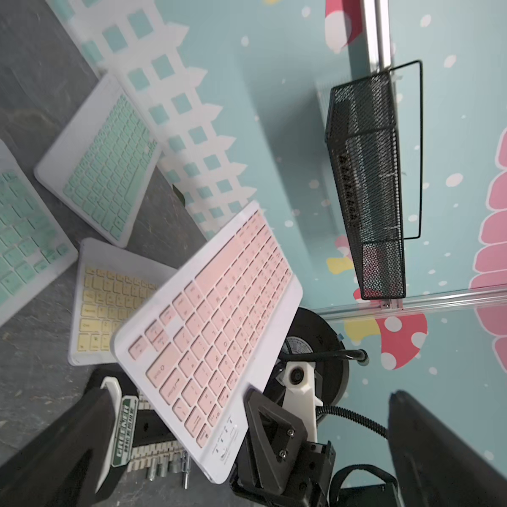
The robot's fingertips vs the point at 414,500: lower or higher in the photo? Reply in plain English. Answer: The robot's fingertips are higher in the photo.
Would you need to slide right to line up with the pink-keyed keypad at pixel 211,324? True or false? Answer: false
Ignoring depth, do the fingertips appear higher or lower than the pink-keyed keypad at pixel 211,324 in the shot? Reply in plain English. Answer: The fingertips are lower in the shot.
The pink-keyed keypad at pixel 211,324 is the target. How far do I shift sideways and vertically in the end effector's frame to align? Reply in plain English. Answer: You'd move 32 millimetres to the left and 88 millimetres down.
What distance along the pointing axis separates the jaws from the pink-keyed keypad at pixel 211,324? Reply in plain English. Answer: 138 millimetres along the approach axis.
